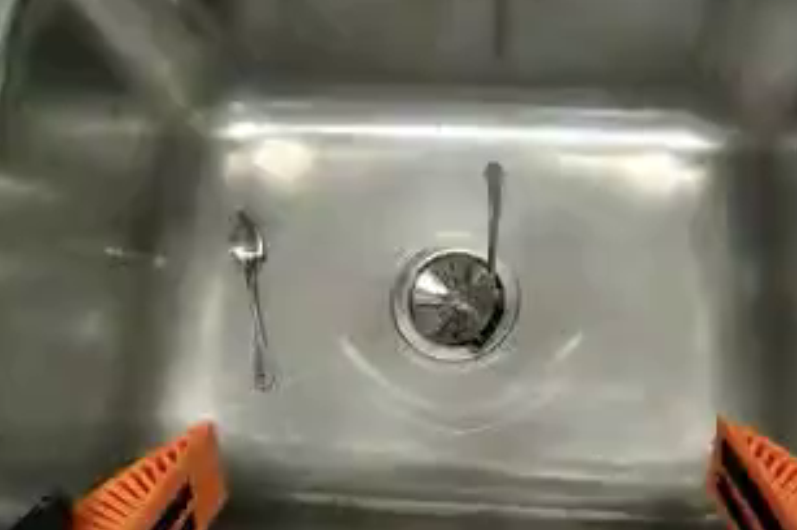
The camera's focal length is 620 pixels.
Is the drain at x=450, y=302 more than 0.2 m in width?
nope
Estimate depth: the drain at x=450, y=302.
around 54.8 cm
